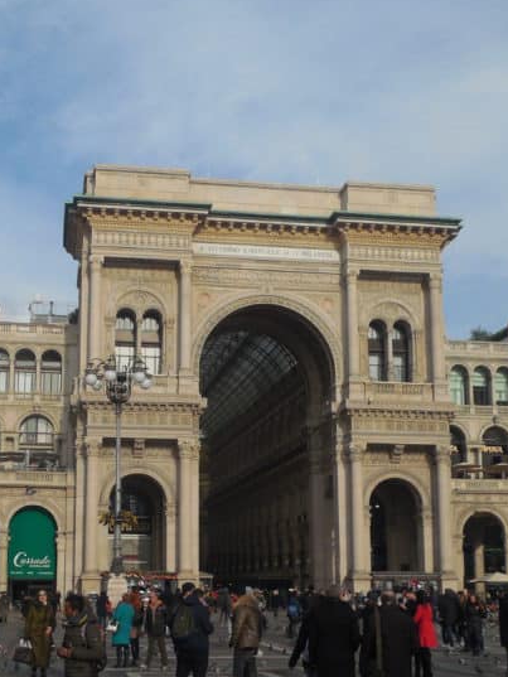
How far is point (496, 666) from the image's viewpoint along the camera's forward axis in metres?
20.6

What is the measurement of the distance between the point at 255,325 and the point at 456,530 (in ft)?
56.0

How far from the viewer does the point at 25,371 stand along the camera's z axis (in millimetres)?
60679

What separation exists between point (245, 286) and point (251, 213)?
386 cm

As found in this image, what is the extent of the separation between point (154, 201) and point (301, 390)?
15.9 meters

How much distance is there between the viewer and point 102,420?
48223 mm

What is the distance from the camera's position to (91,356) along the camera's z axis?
49.0 metres

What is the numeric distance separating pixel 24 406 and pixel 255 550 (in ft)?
67.8

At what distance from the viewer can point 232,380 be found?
73.8 m

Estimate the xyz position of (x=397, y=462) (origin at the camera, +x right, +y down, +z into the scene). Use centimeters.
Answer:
(773, 667, 5229)

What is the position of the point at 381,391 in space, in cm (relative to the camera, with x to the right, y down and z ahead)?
(685, 289, 5274)

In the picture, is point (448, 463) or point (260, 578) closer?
point (448, 463)

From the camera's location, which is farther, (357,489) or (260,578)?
(260,578)

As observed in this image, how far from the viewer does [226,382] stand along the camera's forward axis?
247 ft

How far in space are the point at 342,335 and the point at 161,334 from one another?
9804 millimetres

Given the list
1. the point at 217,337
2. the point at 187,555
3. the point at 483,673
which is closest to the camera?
the point at 483,673

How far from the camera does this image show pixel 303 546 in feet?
189

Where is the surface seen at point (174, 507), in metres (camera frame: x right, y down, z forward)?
(-4.06, 8.66, 49.07)

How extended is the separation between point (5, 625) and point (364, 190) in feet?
101

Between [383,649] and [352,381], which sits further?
[352,381]

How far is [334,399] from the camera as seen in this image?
5230 centimetres

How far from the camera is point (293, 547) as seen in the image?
59803 millimetres

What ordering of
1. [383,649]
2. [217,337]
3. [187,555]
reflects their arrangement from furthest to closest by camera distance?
[217,337], [187,555], [383,649]
